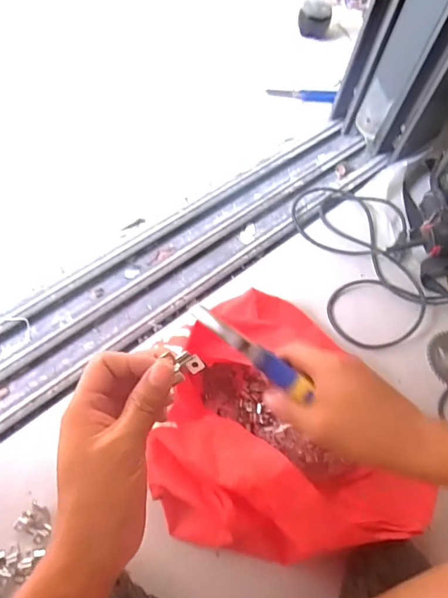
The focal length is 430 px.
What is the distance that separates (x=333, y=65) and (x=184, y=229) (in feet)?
1.888

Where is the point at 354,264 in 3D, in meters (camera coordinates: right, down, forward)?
(0.225, -0.060, 0.752)

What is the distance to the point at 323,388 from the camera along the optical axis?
34.5 centimetres

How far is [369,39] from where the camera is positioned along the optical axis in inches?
30.70

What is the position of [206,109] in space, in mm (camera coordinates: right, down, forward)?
(-40, -425, 973)

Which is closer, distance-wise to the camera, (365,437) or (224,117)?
(365,437)

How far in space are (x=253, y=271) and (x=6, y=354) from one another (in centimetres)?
40.7

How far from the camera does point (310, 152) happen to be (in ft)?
2.948

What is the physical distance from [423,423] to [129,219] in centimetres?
62.6

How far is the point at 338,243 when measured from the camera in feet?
2.534

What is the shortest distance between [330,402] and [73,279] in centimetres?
50.4

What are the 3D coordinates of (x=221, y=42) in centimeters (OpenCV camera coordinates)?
(-0.7, -65.8, 111.5)

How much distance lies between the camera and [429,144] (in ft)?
2.825

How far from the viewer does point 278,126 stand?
0.941 meters

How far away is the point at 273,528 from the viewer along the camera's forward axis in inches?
18.67

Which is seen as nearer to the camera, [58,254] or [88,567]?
[88,567]

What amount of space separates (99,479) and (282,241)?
0.581 m

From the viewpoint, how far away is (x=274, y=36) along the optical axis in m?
1.113

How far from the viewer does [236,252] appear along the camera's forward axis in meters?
0.762

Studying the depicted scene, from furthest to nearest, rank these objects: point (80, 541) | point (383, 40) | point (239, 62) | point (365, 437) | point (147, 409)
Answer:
point (239, 62) → point (383, 40) → point (365, 437) → point (147, 409) → point (80, 541)

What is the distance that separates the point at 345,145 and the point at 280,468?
2.264ft

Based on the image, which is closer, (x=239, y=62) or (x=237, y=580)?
(x=237, y=580)

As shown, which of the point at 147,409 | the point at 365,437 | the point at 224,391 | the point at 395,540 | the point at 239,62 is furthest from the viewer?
the point at 239,62
